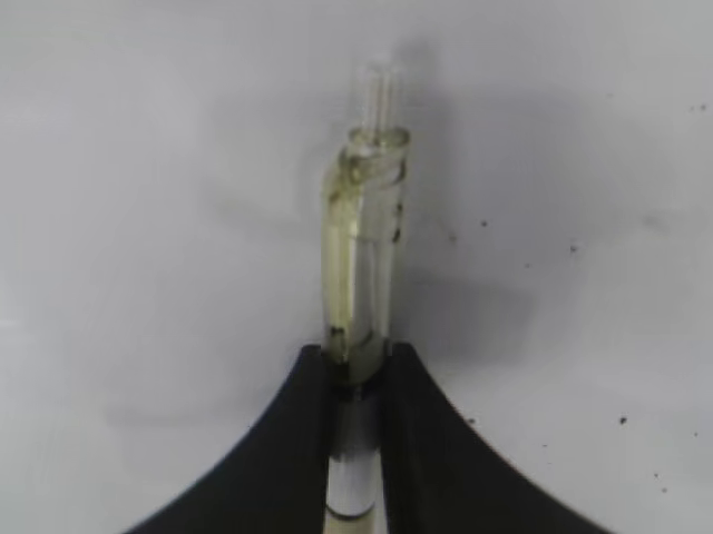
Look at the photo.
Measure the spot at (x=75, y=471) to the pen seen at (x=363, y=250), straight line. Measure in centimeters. 9.7 cm
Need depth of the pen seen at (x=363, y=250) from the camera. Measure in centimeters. 10.6 cm
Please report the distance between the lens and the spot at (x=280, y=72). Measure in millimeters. 95 mm
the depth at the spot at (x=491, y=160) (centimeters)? 10.2 cm
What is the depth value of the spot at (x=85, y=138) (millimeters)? 100 mm
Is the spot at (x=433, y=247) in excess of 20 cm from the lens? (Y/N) N
